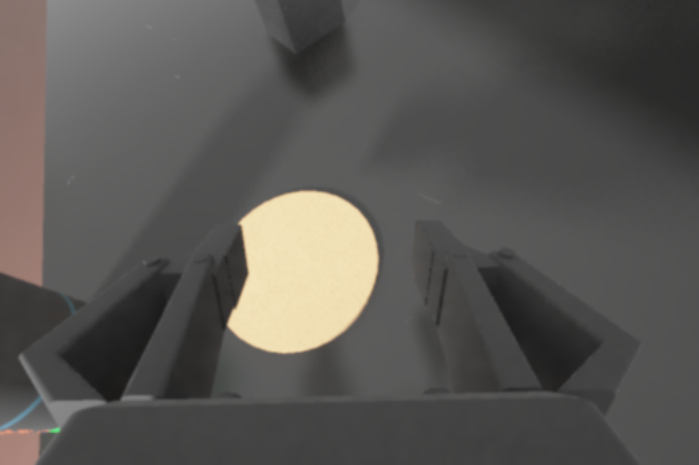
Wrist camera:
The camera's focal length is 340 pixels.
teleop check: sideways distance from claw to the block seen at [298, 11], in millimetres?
25 mm left

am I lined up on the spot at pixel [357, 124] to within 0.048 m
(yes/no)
yes

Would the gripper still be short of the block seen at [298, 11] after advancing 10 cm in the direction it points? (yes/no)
yes

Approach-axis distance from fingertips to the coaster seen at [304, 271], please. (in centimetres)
4.7 cm

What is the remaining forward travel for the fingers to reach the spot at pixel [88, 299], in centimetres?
6.8 cm

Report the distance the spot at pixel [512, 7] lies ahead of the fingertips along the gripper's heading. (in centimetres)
20.9 cm

